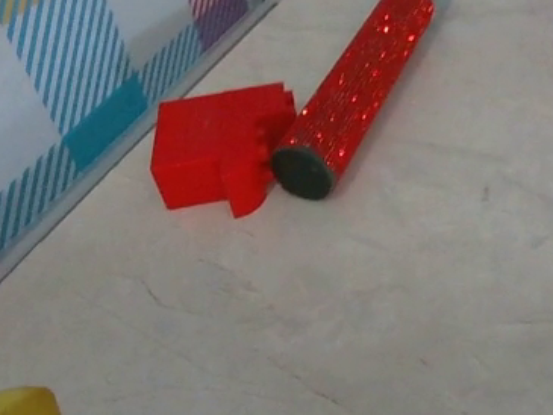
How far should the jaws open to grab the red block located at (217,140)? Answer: 0.065 m
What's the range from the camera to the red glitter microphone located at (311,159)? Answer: 0.308 m
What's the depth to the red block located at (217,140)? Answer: 0.325 m
